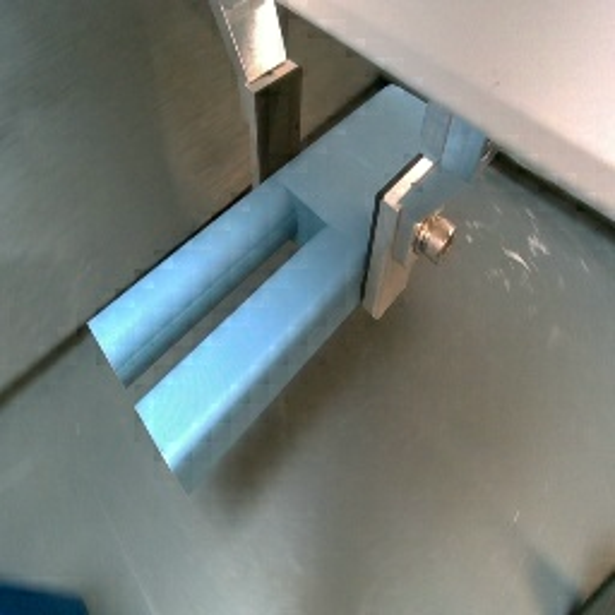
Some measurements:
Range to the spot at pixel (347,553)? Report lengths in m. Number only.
0.143

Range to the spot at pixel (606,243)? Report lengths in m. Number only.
0.204

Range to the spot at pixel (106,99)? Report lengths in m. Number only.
0.184

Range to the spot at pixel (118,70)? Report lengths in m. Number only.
0.185

